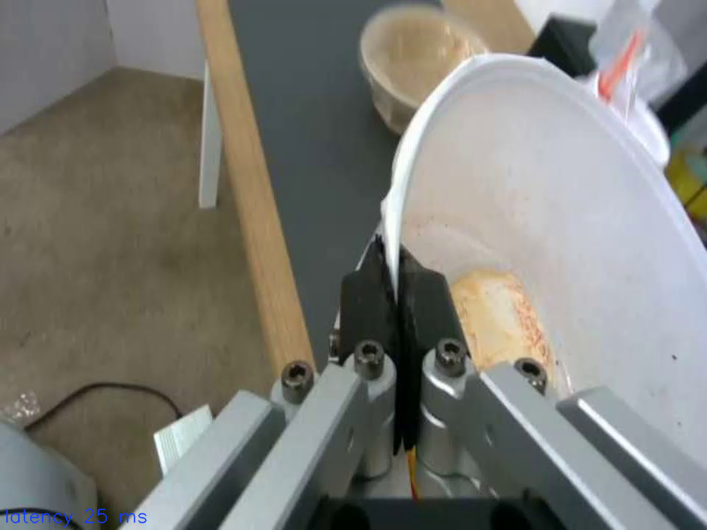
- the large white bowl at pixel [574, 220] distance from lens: 20 centimeters
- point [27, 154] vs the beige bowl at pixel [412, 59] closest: the beige bowl at pixel [412, 59]
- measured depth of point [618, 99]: 27 centimeters
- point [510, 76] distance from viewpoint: 17 centimeters
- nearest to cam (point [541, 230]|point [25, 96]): point [541, 230]
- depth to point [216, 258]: 117 centimeters
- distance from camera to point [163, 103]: 133 centimeters
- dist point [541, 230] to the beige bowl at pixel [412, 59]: 34 centimeters
